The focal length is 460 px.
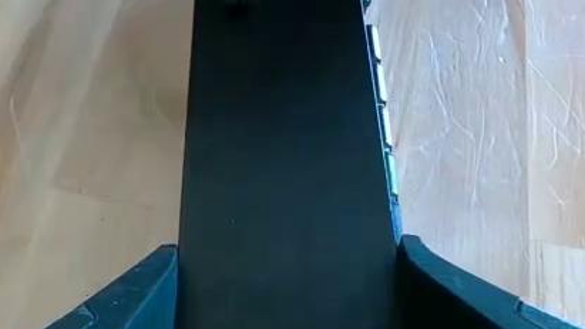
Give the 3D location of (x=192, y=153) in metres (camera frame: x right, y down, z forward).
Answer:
(-0.025, -0.003, 0.113)

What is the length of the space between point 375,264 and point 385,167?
25 mm

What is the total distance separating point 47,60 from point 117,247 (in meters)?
0.093

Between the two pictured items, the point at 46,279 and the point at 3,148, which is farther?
the point at 3,148

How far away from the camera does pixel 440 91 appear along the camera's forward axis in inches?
7.55

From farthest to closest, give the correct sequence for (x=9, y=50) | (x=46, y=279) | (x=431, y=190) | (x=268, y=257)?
(x=9, y=50), (x=431, y=190), (x=46, y=279), (x=268, y=257)

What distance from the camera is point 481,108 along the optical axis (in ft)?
0.621

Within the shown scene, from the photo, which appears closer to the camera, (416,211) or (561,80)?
(416,211)

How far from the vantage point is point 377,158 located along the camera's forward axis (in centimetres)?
11.5

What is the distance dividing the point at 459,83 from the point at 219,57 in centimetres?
10.9

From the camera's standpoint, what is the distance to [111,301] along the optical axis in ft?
0.227

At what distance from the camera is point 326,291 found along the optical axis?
0.098m

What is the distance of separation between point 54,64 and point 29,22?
0.095 ft

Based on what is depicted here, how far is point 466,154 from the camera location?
0.180 meters

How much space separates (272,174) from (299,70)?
0.032 metres

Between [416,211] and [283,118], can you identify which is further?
[416,211]

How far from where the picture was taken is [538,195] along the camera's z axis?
17.5cm

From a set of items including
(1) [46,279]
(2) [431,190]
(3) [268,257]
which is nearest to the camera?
(3) [268,257]

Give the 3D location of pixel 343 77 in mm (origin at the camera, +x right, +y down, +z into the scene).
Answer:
(13, -23, 126)

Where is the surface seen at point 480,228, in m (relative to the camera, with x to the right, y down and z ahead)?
(0.066, 0.023, 0.168)

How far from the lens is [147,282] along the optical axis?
77mm

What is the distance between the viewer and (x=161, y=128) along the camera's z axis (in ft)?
0.591
